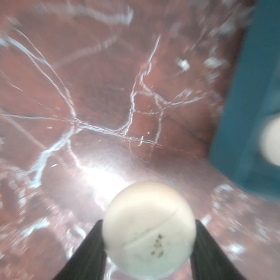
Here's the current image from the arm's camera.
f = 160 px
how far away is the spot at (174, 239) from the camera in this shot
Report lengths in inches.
The depth is 3.1 in.

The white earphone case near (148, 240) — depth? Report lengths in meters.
0.077 m from the camera.

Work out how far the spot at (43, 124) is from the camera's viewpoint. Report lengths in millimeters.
That's 163 mm.

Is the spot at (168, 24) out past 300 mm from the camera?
no

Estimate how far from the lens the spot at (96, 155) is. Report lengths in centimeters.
Estimated at 16.2 cm.

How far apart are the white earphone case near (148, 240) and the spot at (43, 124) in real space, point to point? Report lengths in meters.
About 0.146 m.

